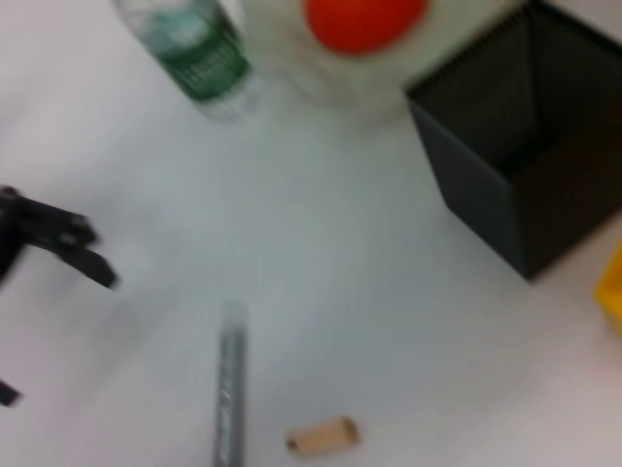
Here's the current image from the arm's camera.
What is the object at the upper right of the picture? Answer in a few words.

An open black box

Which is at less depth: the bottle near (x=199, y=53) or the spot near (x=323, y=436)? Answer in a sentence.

I'd say the spot near (x=323, y=436).

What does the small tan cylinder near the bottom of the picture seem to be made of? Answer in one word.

Wood

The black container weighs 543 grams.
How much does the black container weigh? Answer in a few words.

543 grams

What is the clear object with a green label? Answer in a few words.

A plastic bottle

